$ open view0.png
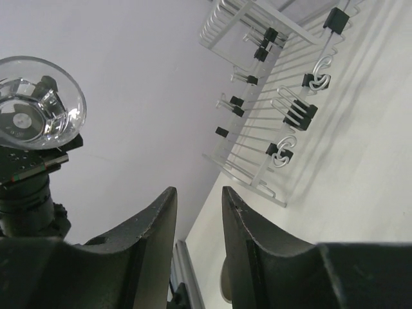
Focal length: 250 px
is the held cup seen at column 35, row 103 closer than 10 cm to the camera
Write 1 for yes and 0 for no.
0
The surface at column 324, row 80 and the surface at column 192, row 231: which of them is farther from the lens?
the surface at column 192, row 231
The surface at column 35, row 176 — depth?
about 24 cm
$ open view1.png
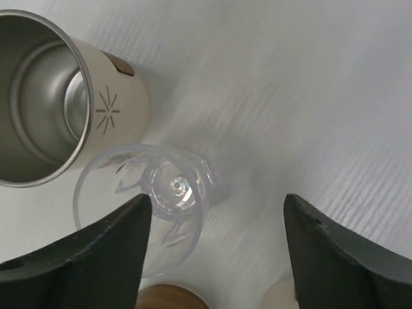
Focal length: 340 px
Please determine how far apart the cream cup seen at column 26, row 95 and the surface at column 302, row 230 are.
about 17 cm
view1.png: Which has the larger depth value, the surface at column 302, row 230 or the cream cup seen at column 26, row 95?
the cream cup seen at column 26, row 95
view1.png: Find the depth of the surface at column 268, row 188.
about 21 cm
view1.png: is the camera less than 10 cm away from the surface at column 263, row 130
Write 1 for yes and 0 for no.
0
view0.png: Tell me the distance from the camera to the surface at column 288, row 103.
about 41 cm
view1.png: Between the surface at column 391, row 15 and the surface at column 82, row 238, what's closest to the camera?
the surface at column 82, row 238
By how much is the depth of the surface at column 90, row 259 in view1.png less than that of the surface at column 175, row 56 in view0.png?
66 cm
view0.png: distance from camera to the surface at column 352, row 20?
about 48 cm
